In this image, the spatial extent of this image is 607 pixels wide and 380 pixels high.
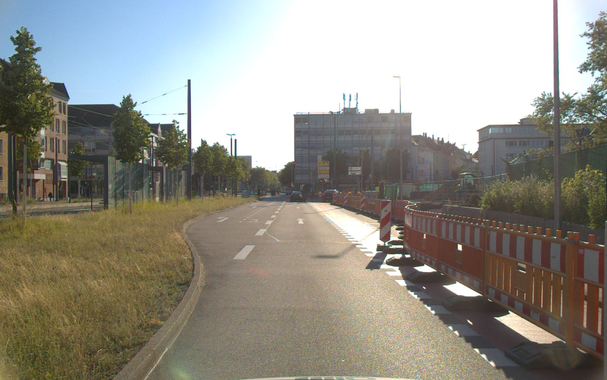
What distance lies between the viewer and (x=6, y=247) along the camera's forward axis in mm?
11745

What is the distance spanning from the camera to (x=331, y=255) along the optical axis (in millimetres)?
12483

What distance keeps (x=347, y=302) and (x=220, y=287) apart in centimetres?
220

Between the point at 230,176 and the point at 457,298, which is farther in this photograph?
the point at 230,176

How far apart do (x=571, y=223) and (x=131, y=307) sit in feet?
36.3

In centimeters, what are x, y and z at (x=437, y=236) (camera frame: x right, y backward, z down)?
(233, -921, 84)

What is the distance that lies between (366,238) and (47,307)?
1272 cm

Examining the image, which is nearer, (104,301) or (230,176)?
(104,301)

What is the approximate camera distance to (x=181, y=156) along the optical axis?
3424 cm

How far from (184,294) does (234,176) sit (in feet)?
192

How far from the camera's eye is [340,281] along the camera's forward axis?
28.5 feet

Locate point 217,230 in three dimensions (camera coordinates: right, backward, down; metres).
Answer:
(-3.43, -19.30, 1.58)

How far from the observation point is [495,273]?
659cm

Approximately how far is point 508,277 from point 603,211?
639cm

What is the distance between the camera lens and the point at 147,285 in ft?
24.0

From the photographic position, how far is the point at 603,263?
10.4 m

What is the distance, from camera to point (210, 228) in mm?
19963

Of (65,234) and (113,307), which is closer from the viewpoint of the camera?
(113,307)

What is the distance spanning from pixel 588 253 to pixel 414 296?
6.37 m

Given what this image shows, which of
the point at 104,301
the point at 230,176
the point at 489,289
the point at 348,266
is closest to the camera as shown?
the point at 104,301

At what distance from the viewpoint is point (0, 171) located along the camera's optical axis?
66197 mm

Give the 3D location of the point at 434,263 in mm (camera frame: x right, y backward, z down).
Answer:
(2306, -9361, 1337)

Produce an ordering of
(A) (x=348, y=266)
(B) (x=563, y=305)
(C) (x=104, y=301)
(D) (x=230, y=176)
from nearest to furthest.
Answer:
(B) (x=563, y=305) → (C) (x=104, y=301) → (A) (x=348, y=266) → (D) (x=230, y=176)
